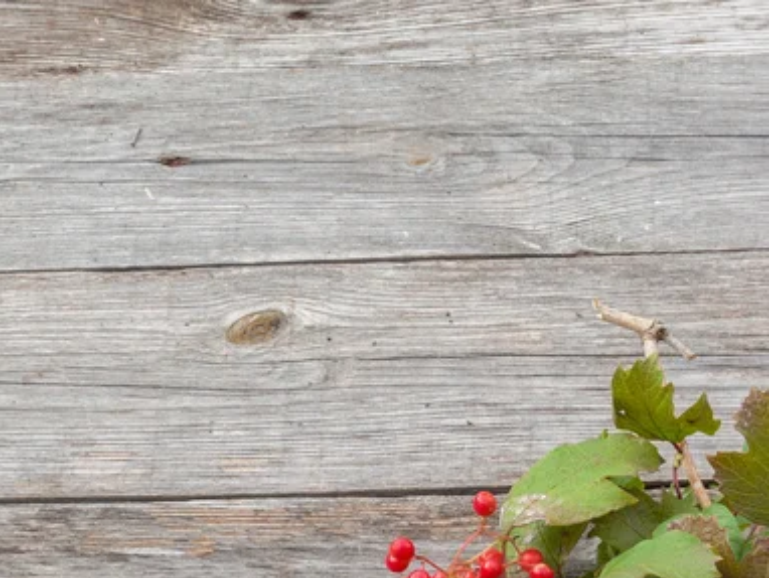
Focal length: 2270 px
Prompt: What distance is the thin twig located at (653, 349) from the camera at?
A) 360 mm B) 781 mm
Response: B

